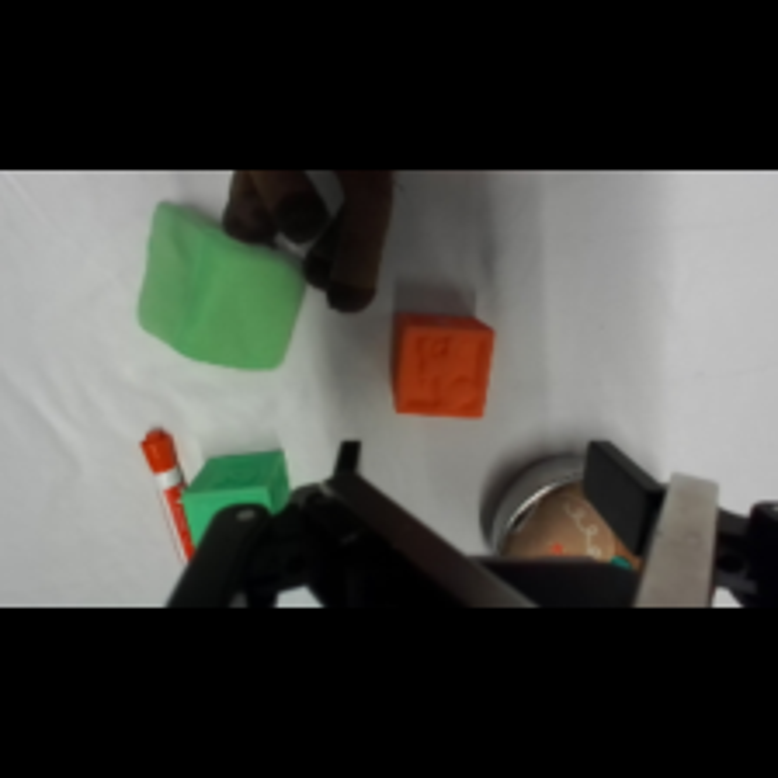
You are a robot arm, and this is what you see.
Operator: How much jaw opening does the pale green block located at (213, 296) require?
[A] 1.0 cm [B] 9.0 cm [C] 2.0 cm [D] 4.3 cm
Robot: [B] 9.0 cm
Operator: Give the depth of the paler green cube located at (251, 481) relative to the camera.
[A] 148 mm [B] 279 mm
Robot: [B] 279 mm
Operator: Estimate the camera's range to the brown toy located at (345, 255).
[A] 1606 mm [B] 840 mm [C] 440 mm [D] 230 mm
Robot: [D] 230 mm
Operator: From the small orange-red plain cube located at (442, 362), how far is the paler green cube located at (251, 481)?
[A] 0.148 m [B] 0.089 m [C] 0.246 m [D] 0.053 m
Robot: [A] 0.148 m
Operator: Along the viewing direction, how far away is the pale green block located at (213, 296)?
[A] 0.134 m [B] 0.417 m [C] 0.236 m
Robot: [C] 0.236 m
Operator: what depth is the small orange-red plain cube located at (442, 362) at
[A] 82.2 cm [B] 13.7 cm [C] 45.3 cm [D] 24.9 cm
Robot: [D] 24.9 cm
